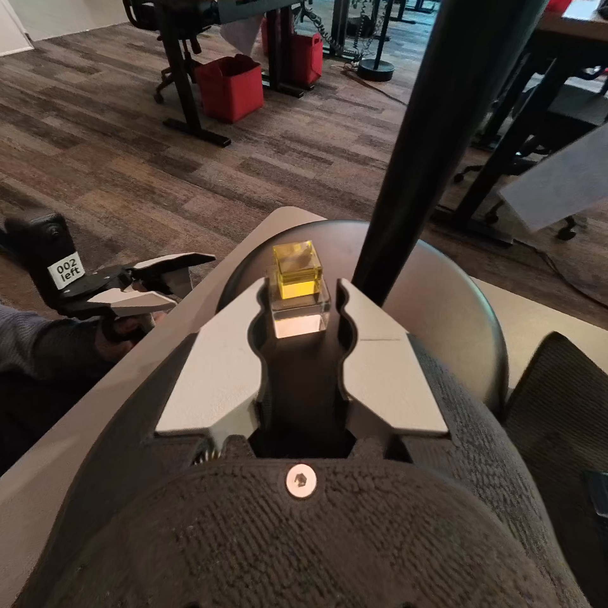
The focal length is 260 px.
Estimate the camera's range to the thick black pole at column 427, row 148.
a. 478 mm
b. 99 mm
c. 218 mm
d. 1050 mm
b
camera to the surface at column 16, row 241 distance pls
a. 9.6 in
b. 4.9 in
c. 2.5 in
a
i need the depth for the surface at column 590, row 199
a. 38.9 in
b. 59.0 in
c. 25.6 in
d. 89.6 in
a
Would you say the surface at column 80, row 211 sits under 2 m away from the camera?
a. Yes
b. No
a
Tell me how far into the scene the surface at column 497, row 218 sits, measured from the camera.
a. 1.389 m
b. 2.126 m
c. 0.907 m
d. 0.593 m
a
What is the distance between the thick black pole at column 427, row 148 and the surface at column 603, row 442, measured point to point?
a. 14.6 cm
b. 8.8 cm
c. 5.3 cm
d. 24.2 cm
d
